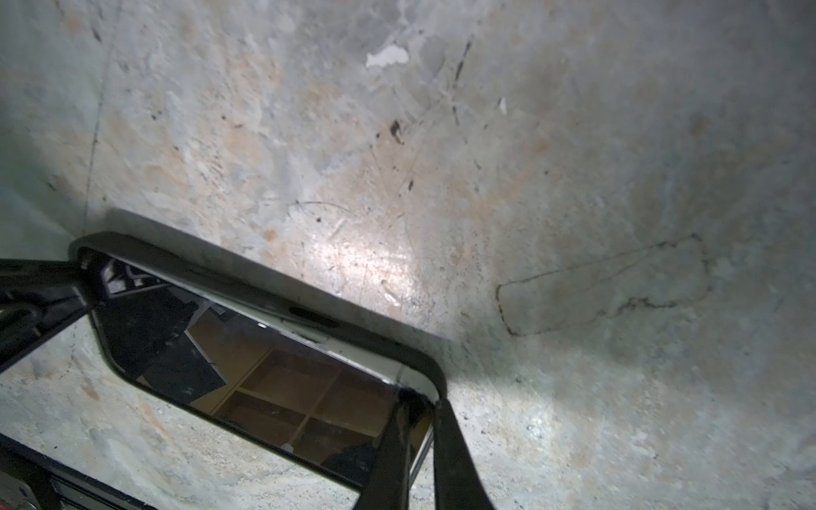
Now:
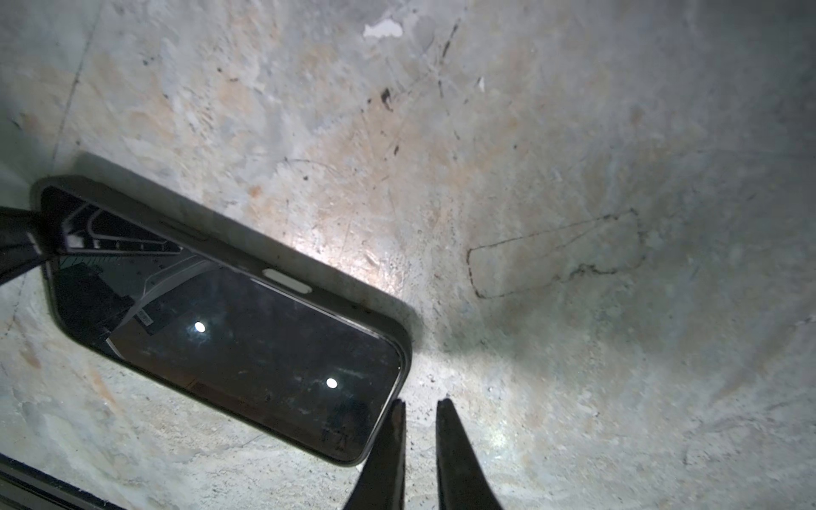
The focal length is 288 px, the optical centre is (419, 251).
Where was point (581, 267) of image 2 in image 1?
[631, 300]
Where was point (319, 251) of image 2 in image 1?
[338, 292]
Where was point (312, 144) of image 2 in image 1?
[322, 185]
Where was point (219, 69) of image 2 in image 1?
[223, 117]
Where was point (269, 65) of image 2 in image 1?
[271, 107]
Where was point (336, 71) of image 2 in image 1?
[341, 107]
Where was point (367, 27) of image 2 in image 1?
[370, 56]
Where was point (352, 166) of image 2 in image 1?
[365, 204]
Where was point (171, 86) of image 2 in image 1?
[180, 138]
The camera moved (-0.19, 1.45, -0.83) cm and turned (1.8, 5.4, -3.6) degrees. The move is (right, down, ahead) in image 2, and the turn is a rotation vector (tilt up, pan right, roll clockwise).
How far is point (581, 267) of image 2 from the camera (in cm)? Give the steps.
Match in image 1: (631, 300)
Lens distortion: small
Corrected for the turn = (631, 300) rotated by (-1.8, -5.4, 3.6) degrees = (589, 318)
Shift in y = 318 − 267 = 51 px
Pixels from centre = 318 − 251 = 67 px
Depth = (focal length × move down − pixels from centre × move ahead) / shift = (288 × 1.45 − 67 × (-0.83)) / 51 = (417.6 − (-55.61)) / 51 = 473.21 / 51 = 9.3 cm
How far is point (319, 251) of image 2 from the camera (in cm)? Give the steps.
Match in image 1: (338, 292)
Lens distortion: small
Corrected for the turn = (338, 292) rotated by (-1.8, -5.4, 3.6) degrees = (305, 297)
Shift in y = 297 − 251 = 46 px
Pixels from centre = 297 − 251 = 46 px
Depth = (focal length × move down − pixels from centre × move ahead) / shift = (288 × 1.45 − 46 × (-0.83)) / 46 = (417.6 − (-38.18)) / 46 = 455.78 / 46 = 9.9 cm
